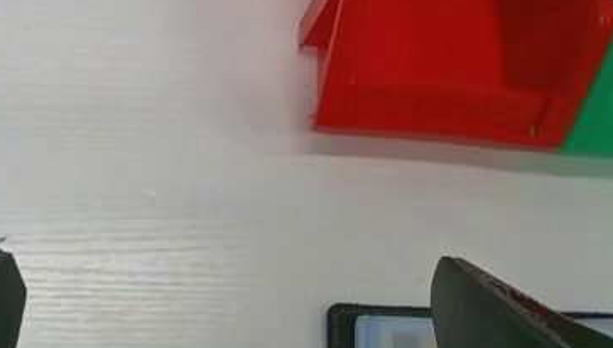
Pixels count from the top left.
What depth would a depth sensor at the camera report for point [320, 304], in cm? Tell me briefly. Roughly 33.1 centimetres from the viewpoint.
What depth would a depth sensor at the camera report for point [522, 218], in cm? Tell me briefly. Roughly 37.1 centimetres from the viewpoint.
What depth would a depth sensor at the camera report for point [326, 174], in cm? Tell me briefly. Roughly 35.0 centimetres from the viewpoint.
